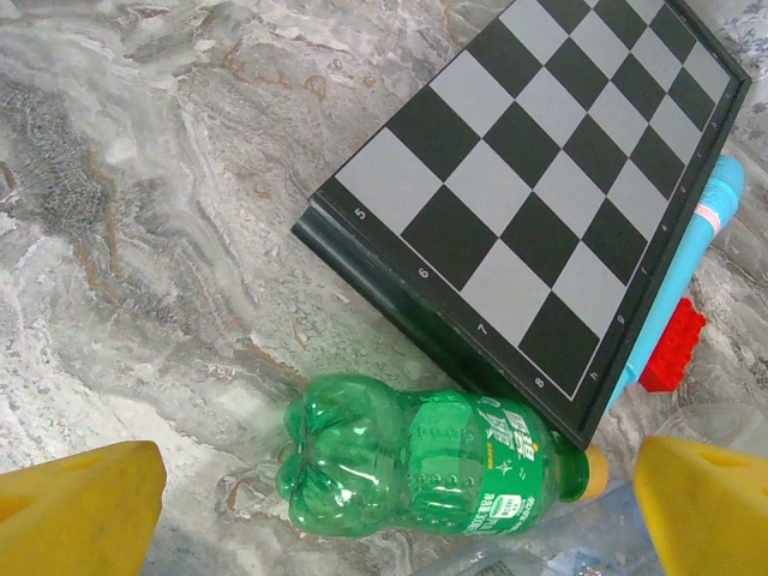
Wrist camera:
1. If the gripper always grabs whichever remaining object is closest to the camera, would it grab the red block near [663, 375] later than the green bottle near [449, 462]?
Yes
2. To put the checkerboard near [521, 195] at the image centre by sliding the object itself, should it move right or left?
Left
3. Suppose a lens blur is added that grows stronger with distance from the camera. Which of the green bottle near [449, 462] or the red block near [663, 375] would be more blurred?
The red block
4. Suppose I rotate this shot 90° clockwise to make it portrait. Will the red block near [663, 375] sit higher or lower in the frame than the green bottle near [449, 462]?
Lower
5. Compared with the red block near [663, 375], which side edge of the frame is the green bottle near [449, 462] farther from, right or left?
Right
